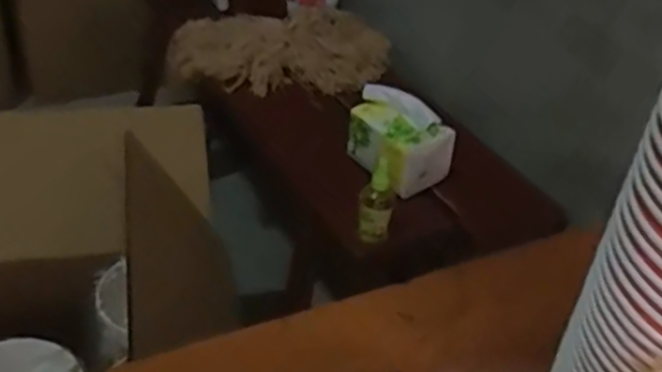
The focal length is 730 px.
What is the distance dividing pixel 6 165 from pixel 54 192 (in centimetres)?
9.9

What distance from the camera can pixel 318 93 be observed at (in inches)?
49.09

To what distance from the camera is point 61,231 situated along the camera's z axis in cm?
138.3

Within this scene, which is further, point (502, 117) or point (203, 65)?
point (502, 117)

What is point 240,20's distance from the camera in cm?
127.4

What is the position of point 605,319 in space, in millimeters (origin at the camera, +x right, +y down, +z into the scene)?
(163, 79, 430)

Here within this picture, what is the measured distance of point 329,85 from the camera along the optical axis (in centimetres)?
123.5

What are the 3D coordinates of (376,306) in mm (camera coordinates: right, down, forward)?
(35, 92, 554)

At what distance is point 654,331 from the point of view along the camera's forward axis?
382 mm

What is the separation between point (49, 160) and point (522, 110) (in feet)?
3.415

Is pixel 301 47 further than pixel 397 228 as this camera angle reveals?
Yes

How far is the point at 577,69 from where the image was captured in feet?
5.395

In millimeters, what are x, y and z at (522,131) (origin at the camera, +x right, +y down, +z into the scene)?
(449, -128, 1704)

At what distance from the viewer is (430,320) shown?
21.93 inches

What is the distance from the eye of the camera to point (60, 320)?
3.335 feet

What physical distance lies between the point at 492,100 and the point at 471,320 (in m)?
1.203

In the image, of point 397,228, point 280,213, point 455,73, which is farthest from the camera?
point 455,73

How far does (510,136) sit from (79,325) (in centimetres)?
107.9

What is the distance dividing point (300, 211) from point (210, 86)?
0.365m

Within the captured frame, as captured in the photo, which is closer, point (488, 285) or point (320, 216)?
point (488, 285)

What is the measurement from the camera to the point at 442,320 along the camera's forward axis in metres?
0.558

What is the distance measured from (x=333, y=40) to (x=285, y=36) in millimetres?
91

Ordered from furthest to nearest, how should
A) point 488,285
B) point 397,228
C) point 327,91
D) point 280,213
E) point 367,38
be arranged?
1. point 280,213
2. point 367,38
3. point 327,91
4. point 397,228
5. point 488,285
